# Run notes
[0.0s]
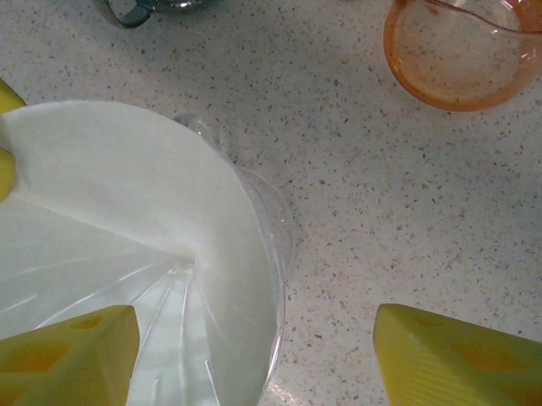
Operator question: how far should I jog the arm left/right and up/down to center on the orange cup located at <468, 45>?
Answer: Right by 15.4 cm; up by 5.3 cm
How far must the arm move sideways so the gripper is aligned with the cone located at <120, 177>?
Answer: Left by 4.3 cm
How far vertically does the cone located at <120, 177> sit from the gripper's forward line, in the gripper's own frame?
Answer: Up by 2.5 cm
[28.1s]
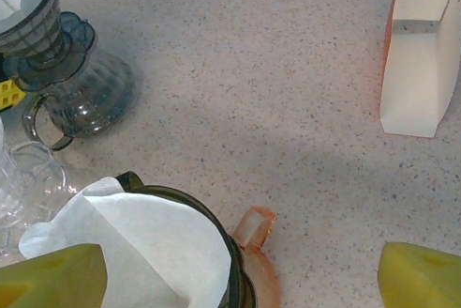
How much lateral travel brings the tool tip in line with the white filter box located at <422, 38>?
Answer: Right by 19.9 cm
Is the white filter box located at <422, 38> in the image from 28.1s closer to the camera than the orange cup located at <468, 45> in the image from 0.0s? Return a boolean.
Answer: False
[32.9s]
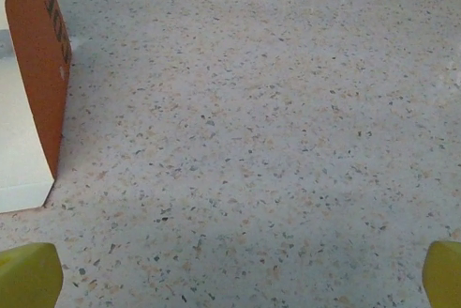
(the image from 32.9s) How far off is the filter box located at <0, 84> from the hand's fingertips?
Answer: 21.6 cm
